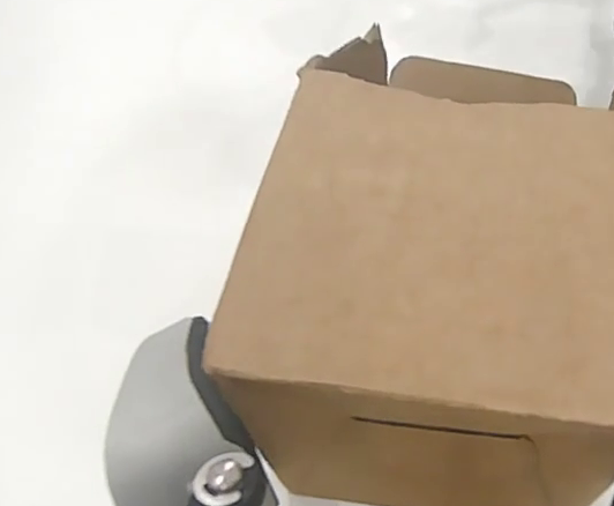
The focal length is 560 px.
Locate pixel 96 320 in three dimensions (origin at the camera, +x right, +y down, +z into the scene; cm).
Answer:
(-6.9, 2.3, 20.3)

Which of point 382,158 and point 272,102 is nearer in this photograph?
point 382,158

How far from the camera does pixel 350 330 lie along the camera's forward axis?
0.092 metres

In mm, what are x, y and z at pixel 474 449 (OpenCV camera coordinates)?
(30, 35, 94)

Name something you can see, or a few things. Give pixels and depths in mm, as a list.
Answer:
- carton [456,261]: 97 mm

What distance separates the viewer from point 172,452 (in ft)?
0.299

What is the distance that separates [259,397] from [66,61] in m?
0.251

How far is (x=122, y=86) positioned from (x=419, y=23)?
14.0 cm

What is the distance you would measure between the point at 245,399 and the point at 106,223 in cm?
15.0

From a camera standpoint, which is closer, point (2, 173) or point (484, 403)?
point (484, 403)

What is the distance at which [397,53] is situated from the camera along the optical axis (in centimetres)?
27.6

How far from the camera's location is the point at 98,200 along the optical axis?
0.784 ft

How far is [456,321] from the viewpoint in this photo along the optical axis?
90 millimetres

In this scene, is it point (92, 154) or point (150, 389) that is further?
point (92, 154)

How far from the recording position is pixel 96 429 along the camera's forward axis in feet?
0.579

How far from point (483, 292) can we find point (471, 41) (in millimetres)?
219

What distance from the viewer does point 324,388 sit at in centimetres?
8.8

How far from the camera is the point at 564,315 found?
0.087 meters
